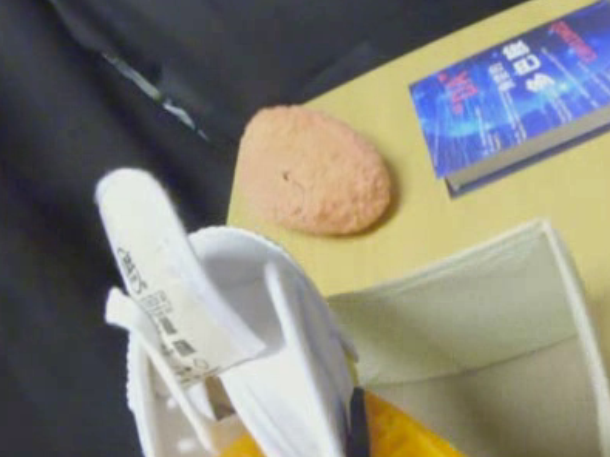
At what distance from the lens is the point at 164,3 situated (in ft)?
2.27

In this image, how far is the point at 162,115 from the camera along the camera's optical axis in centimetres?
82.7

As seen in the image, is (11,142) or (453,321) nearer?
(453,321)

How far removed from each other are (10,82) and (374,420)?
701 millimetres

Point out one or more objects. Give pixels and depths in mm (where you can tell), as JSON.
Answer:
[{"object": "white shoe", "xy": [229, 331]}, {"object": "beige fabric storage box", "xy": [561, 331], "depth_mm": 304}, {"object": "blue book", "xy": [542, 88], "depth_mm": 435}]

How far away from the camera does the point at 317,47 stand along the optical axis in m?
0.76

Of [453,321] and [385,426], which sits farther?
[453,321]

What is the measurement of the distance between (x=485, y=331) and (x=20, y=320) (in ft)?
1.75

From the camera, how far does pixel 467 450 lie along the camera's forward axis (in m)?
0.31

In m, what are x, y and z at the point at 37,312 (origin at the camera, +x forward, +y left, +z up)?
(0.571, 0.339, -0.123)

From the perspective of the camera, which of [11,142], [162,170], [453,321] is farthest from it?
[162,170]

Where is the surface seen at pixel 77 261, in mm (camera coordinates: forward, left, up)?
(644, 310, -54)

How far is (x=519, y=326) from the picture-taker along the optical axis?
0.945ft

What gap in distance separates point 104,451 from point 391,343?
0.49 metres

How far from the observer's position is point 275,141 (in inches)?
20.12

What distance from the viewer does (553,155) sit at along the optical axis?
0.42 meters

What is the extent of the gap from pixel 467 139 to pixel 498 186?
5.9cm

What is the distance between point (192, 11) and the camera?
70.8cm
